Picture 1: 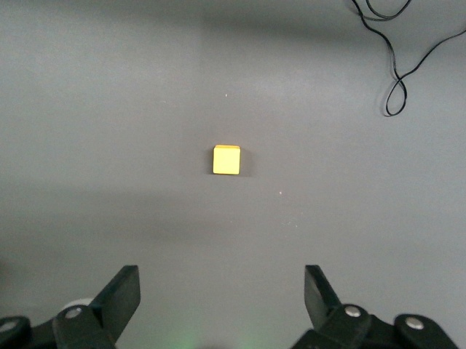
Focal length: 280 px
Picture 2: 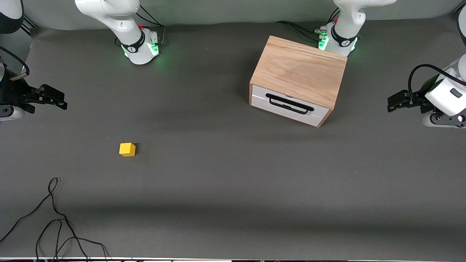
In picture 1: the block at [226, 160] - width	52 mm
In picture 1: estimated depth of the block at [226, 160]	545 mm
